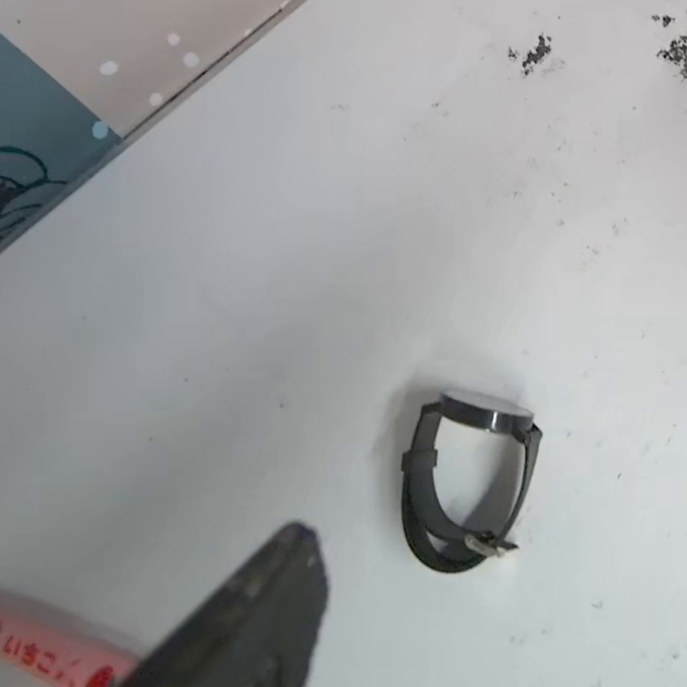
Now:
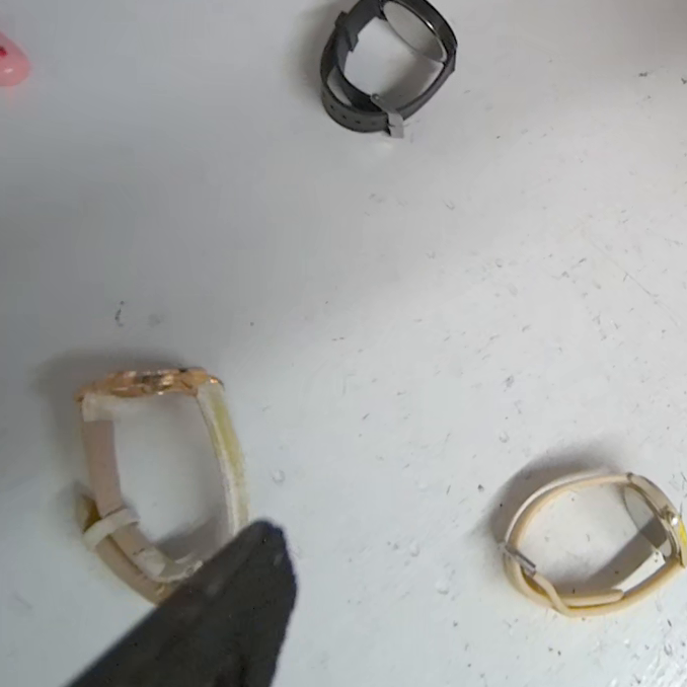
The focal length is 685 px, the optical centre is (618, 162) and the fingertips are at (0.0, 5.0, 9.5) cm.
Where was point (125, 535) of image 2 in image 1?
out of view
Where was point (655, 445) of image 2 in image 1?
out of view
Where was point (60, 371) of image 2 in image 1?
out of view
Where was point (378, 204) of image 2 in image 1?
[521, 647]
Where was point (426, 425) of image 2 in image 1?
out of view
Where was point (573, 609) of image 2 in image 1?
out of view
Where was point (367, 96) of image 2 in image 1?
[461, 532]
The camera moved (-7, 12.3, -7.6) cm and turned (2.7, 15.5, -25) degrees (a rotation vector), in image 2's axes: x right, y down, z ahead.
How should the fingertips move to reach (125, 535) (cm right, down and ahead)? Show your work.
Match in image 1: out of view, so can't triangulate
Depth ≈ 20.9 cm
Right of the camera ≈ -15.1 cm
Down from the camera ≈ 10.7 cm
Offset = (right, down, depth) - fingertips = (-15.1, 10.7, 20.9) - (0.0, 5.0, 9.5) = (-15.1, 5.7, 11.4) cm
Between the fingers? no
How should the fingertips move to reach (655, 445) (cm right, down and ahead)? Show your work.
Match in image 1: out of view, so can't triangulate
Depth ≈ 31.4 cm
Right of the camera ≈ 1.7 cm
Down from the camera ≈ 12.2 cm
Offset = (right, down, depth) - fingertips = (1.7, 12.2, 31.4) - (0.0, 5.0, 9.5) = (1.7, 7.2, 21.9) cm
Between the fingers? no
